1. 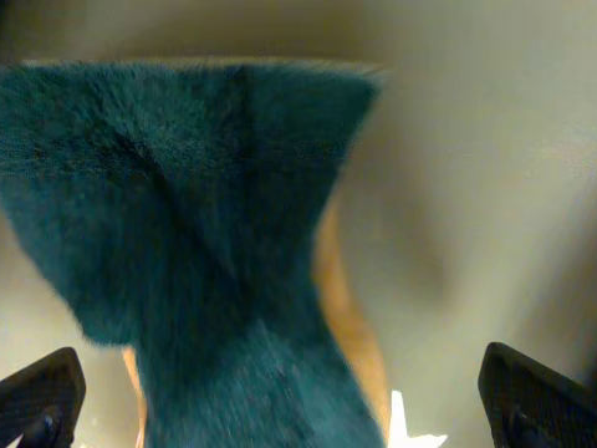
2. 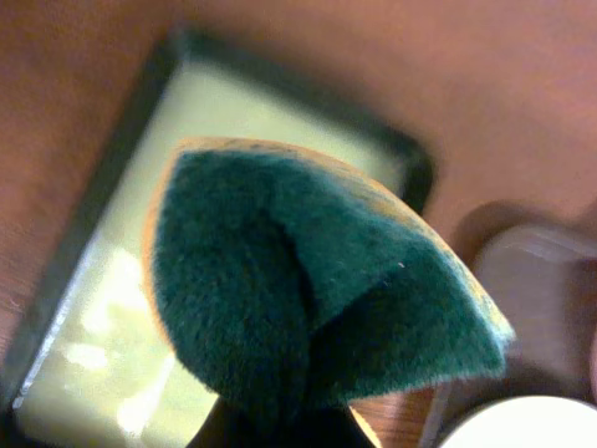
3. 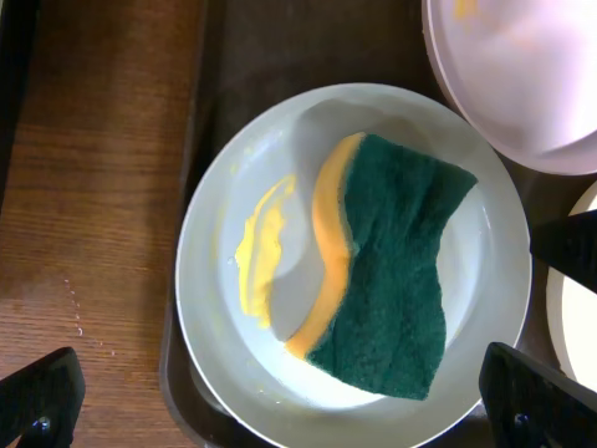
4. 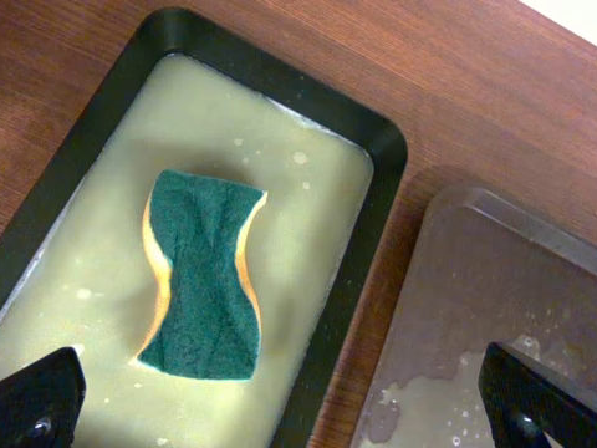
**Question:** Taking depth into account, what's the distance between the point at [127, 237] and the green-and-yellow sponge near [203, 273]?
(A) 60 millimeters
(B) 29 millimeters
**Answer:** A

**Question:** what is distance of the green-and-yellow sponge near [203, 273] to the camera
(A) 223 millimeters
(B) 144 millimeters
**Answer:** A

